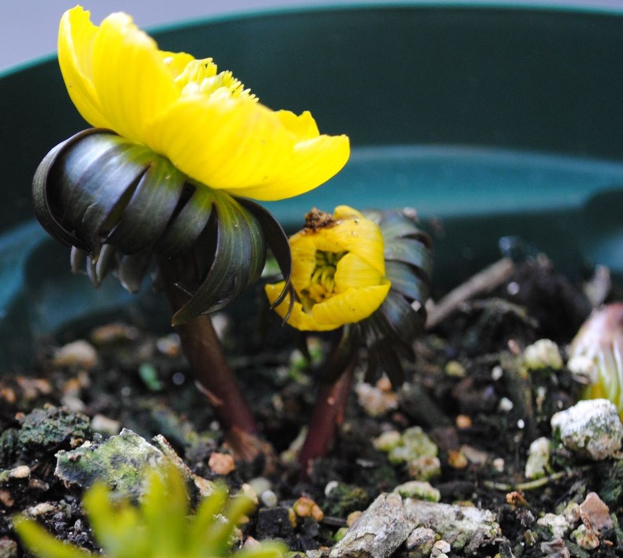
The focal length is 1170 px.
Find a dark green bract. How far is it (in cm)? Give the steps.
Position in the image: (152, 222)
Edges: (36, 172), (287, 279)
Apparent span = sqrt((287 - 36)^2 + (279 - 172)^2) = 273 px
Actual span: about 2.7 cm
Depth = focal length * actual span / apparent span = 1170 * 2.7 / 273 = 11.6 cm
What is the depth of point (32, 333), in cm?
16.4
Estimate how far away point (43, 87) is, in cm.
16.0
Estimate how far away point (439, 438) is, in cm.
15.2
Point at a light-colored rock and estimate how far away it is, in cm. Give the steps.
Position in the image: (454, 522)
Edges: (405, 508), (497, 534)
Apparent span = sqrt((497 - 405)^2 + (534 - 508)^2) = 96 px
Actual span: about 1.1 cm
Depth = focal length * actual span / apparent span = 1170 * 1.1 / 96 = 13.4 cm
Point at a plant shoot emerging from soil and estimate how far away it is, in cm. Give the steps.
Position in the image: (176, 182)
Edges: (83, 9), (255, 431)
Apparent span = sqrt((255 - 83)^2 + (431 - 9)^2) = 456 px
Actual span: about 4.5 cm
Depth = focal length * actual span / apparent span = 1170 * 4.5 / 456 = 11.5 cm
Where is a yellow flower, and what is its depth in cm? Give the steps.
Position in the image: (192, 111)
Edges: (58, 44), (327, 179)
Apparent span = sqrt((327 - 58)^2 + (179 - 44)^2) = 301 px
Actual span: about 2.9 cm
Depth = focal length * actual span / apparent span = 1170 * 2.9 / 301 = 11.3 cm
